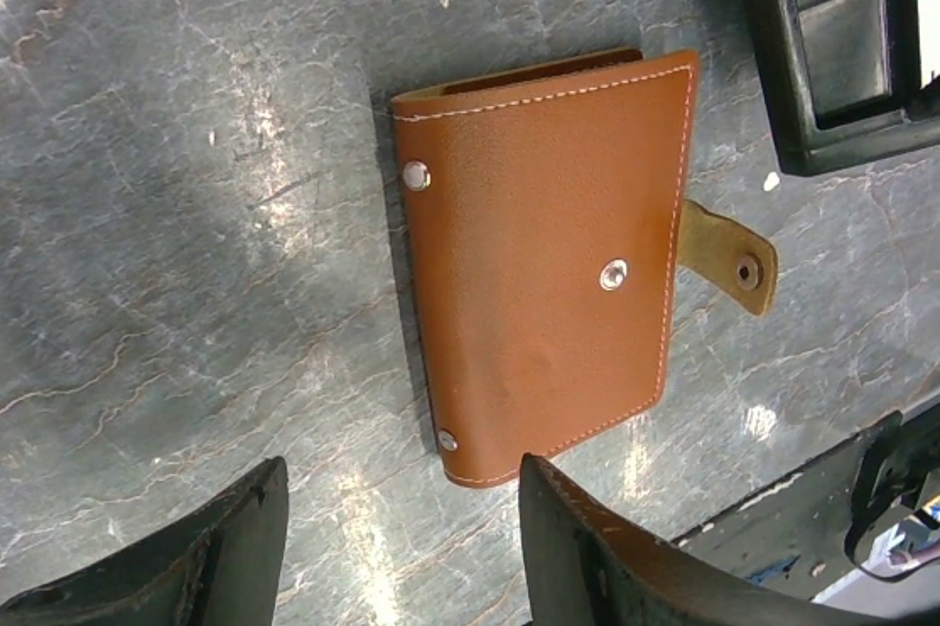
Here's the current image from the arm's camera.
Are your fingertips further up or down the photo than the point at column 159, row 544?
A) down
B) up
B) up

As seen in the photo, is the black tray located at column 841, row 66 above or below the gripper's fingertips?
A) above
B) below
A) above

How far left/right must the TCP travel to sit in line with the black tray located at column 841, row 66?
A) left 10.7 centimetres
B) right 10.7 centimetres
B) right 10.7 centimetres

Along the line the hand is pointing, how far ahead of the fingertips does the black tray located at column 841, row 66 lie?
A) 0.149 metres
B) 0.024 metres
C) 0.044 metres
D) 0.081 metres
D) 0.081 metres

